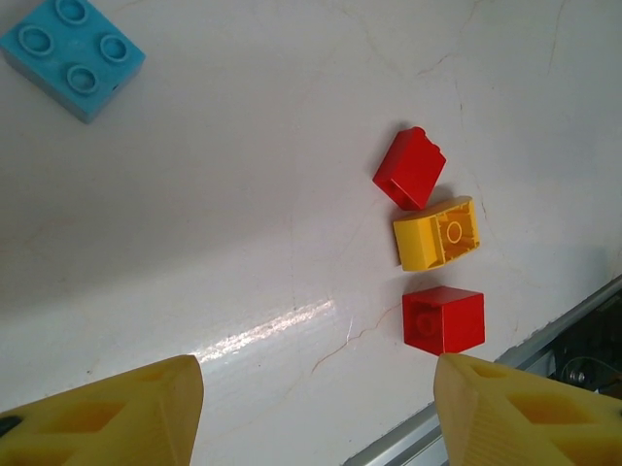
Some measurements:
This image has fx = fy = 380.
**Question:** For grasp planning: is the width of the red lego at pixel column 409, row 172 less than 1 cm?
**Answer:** Nope.

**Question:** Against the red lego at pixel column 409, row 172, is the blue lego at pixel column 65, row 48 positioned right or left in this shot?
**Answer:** Left.

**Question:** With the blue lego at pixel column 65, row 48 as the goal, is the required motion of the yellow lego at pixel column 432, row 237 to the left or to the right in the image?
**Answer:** Left.

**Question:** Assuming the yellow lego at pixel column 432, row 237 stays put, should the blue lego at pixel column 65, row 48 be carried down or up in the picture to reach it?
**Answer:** Down.

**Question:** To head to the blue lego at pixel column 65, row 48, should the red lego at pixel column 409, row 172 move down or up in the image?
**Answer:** Up.

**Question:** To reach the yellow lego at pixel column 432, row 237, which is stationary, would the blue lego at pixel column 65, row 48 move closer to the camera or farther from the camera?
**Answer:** Farther.

